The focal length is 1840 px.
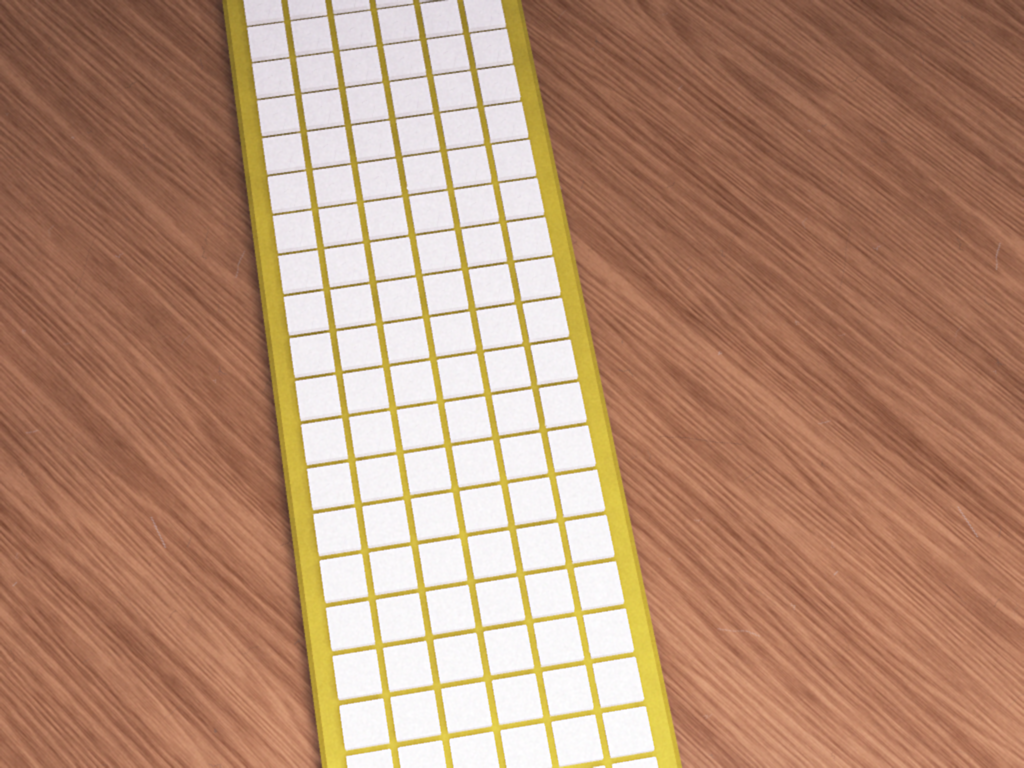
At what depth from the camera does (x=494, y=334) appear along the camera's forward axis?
2.434 ft

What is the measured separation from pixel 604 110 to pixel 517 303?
0.109m

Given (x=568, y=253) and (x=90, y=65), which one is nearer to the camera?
(x=568, y=253)

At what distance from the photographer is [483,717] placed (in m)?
0.678

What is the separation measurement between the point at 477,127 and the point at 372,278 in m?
0.083

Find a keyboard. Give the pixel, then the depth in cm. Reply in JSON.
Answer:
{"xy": [438, 395], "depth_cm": 73.4}

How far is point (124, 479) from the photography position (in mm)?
733

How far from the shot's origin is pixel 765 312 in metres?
0.766

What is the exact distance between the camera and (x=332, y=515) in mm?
710

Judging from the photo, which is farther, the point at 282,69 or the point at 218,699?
the point at 282,69

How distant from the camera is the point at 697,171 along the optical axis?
2.604 ft

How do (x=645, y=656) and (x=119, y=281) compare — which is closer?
(x=645, y=656)

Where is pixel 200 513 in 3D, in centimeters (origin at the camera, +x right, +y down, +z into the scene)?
(-12.3, 5.1, 72.7)

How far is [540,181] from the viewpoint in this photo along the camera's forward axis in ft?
2.542

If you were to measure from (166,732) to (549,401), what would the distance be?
0.637 feet

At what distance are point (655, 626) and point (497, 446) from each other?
3.67 inches

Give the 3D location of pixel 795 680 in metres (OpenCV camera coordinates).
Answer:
(0.108, 0.113, 0.702)

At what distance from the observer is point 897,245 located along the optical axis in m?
0.780
